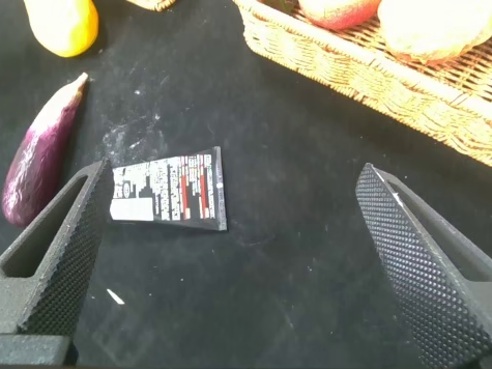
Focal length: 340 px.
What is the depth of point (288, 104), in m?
0.301
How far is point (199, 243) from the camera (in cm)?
30.3
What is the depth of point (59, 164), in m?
0.350
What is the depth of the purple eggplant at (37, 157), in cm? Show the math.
Physical span ≈ 14.5 cm
Edges: (19, 226), (56, 92)
Span in the image = √((56 - 19)² + (226 - 92)²) = 139 px
Depth = focal length · physical span / span in the image = 340 · 14.5 / 139 = 35.5 cm
